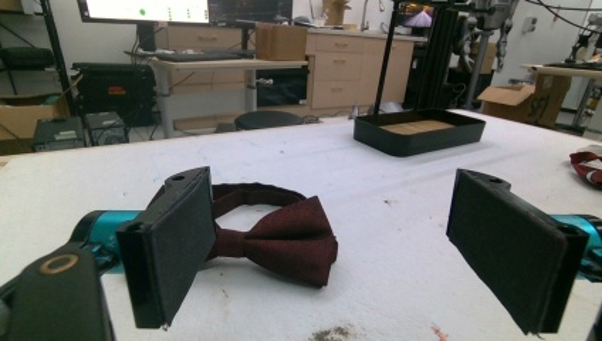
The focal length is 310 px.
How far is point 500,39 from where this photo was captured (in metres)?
3.08

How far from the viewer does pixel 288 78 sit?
2828mm

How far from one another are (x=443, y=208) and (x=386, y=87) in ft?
10.88

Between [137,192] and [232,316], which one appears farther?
[137,192]

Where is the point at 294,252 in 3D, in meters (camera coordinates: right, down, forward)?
(-0.004, 0.048, 0.180)

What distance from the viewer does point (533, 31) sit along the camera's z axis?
3564 mm

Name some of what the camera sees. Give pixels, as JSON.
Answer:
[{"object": "dark bow tie", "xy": [284, 237]}]

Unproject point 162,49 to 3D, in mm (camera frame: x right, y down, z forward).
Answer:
(-1004, -879, 2219)

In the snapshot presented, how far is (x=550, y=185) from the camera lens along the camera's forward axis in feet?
1.11

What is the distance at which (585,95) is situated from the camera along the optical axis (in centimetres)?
334.3

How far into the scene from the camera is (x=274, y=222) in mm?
191

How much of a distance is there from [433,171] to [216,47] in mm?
2374

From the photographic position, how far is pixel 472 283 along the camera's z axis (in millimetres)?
189

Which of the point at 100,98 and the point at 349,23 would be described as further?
the point at 349,23

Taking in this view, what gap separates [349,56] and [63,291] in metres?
3.18

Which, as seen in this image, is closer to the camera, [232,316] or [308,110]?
[232,316]

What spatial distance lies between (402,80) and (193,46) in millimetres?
2228

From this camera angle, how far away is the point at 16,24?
7.471 ft
